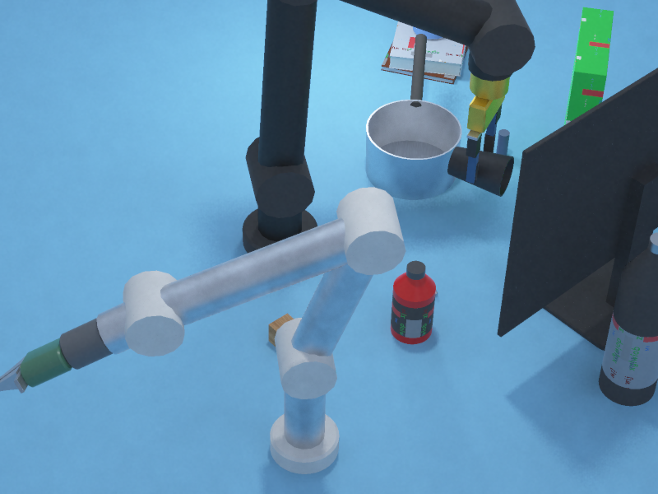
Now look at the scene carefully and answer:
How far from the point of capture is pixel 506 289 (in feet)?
7.18

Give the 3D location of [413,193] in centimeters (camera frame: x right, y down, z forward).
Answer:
(14.9, -9.5, 263.4)

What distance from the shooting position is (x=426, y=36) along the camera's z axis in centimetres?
280.3

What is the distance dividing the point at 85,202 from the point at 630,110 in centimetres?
99.1

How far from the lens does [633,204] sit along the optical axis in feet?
7.53

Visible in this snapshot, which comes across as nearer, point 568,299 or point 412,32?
point 568,299

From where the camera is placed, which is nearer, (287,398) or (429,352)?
(287,398)

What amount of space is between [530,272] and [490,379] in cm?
21.9

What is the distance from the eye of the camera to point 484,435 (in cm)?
225.7

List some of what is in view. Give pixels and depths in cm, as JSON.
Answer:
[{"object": "pot", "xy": [412, 139], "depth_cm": 275.8}, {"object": "cup", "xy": [488, 170], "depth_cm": 249.7}]

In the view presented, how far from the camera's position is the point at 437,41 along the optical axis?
292.9cm

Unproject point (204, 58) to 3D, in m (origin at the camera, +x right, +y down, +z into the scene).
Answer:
(-0.246, -0.373, 2.942)

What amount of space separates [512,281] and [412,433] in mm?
281

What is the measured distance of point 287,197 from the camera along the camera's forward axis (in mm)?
2422

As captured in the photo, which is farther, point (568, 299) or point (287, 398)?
point (568, 299)

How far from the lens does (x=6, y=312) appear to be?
2425 millimetres

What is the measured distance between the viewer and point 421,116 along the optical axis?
2.72m

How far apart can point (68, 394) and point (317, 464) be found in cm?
41.2
